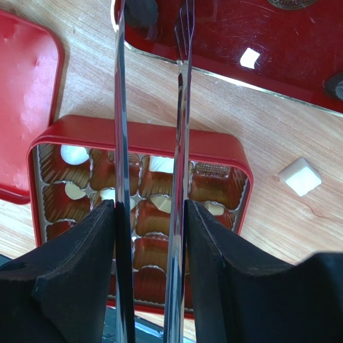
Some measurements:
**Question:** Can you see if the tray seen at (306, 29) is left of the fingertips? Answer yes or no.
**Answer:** no

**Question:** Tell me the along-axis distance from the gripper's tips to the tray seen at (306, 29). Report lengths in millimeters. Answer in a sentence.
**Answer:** Along the gripper's pointing direction, the tray seen at (306, 29) lies ahead of the fingertips by 148 mm.

